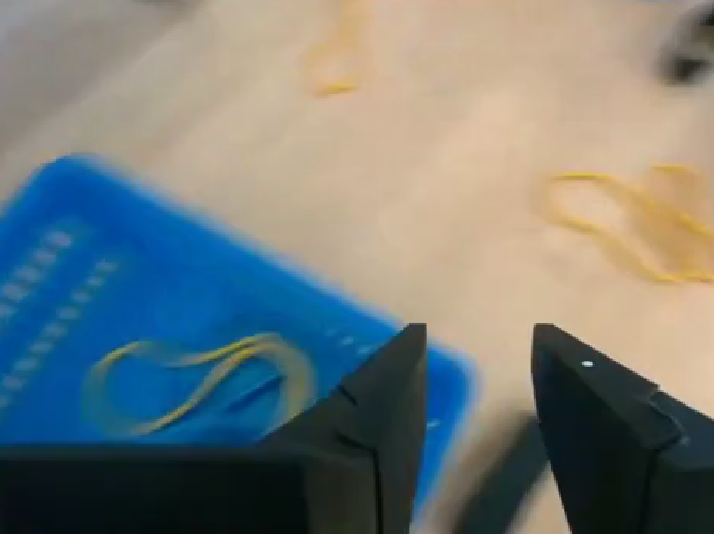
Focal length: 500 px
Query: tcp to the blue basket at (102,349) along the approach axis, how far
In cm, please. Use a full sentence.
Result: Measured along the approach axis, the fingertips are short of the blue basket at (102,349) by 7.4 cm.
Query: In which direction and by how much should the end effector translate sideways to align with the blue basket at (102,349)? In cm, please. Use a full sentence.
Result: With respect to the gripper tips, the lateral displacement of the blue basket at (102,349) is 13.9 cm left.
